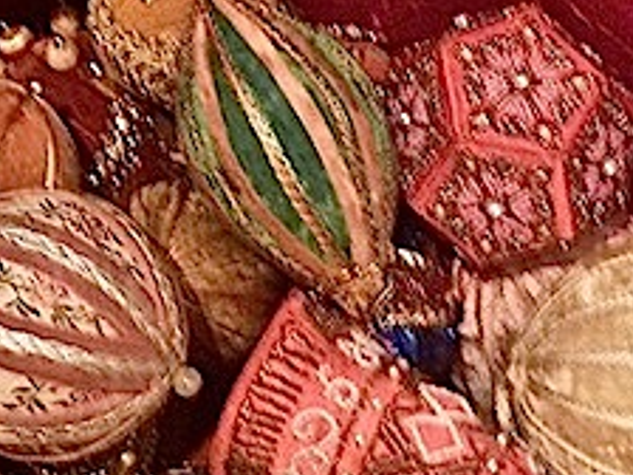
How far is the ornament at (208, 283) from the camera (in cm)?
47.6
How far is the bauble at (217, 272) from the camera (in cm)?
47.6
